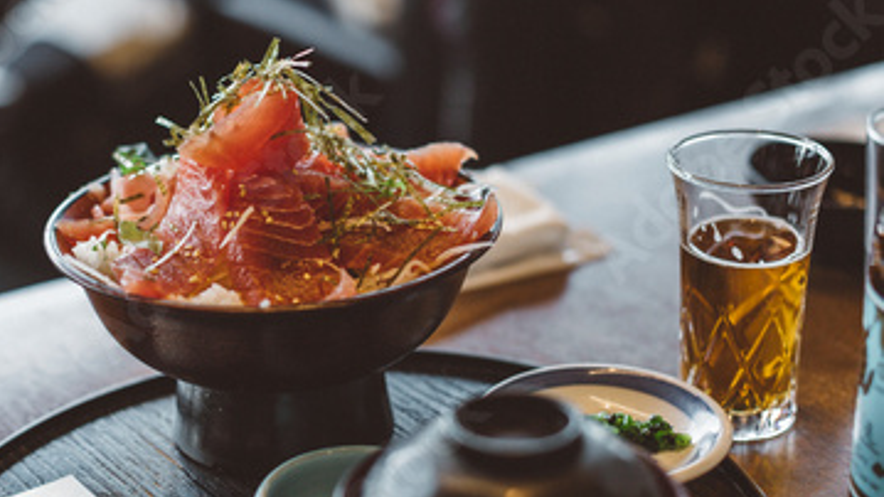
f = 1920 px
longer object the drinking glass seen at (747, 269) vs the green garnish on dish seen at (646, 431)	The drinking glass.
the drinking glass seen at (747, 269) - width	2 in.
the green herb garnish seen at (333, 143) span	4 in.
